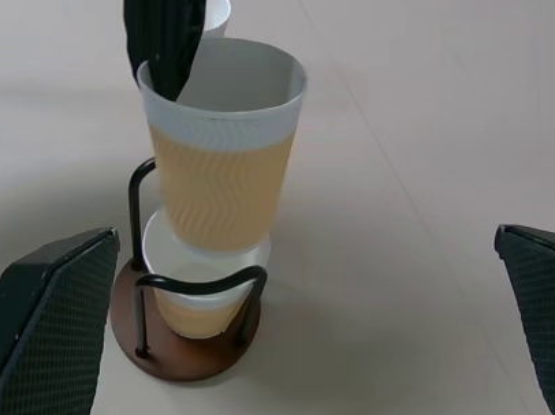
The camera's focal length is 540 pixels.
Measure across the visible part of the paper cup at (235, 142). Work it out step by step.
True size ≈ 6.2 cm
Edge pixels: (156, 159), (293, 130)
Apparent size = √((293 - 156)² + (159 - 130)²) = 140 px
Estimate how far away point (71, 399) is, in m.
0.08
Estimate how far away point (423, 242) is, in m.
0.43
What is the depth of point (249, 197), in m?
0.24
